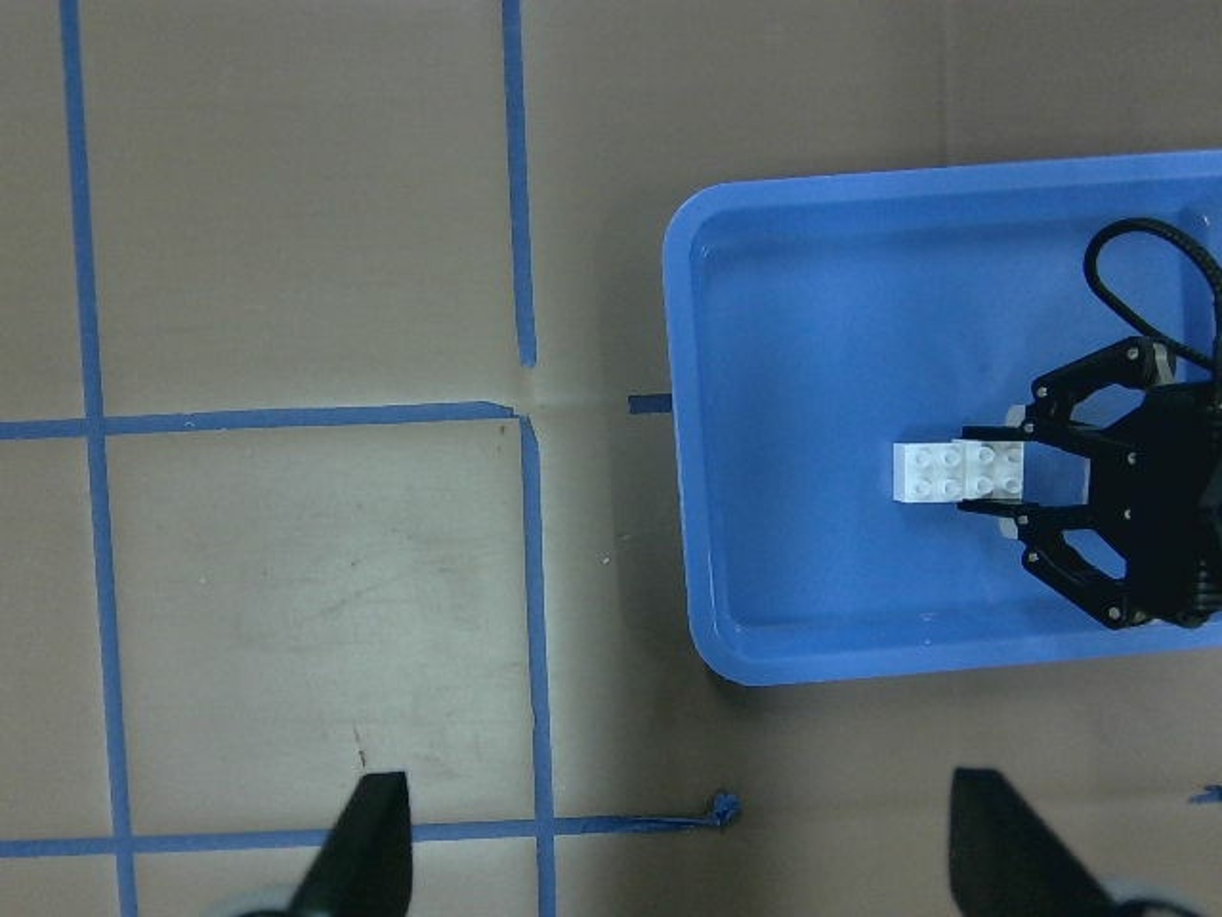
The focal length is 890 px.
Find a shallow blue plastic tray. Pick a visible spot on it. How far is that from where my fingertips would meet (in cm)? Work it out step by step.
Where the fingertips would meet: at (684, 779), depth ≈ 16.0 cm
Shallow blue plastic tray: at (854, 314), depth ≈ 49.6 cm
Forward = object depth - fingertip depth = 49.6 - 16.0 = 33.6 cm
Right of the fingertips ≈ 12.1 cm
Down from the fingertips ≈ -14.0 cm
Total distance = √(forward² + right² + down²) = √(33.6² + 12.1² + (-14.0)²) = 38.4 cm
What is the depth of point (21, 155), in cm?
48.6
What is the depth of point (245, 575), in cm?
50.1
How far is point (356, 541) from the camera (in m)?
0.501
